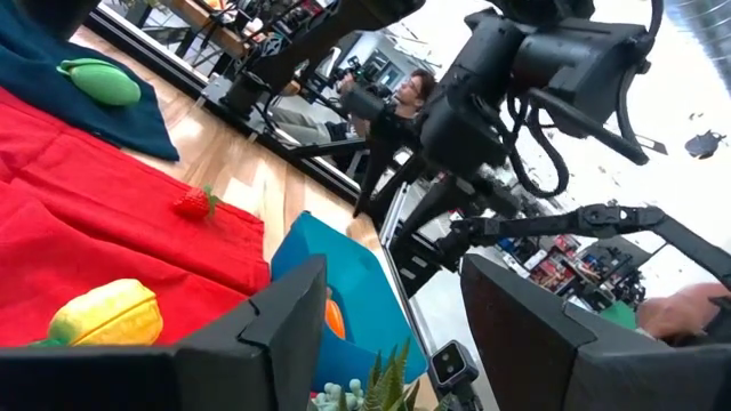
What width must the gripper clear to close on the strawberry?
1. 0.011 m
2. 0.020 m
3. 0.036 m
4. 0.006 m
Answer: 3
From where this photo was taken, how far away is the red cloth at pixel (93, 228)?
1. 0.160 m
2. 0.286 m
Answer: 2
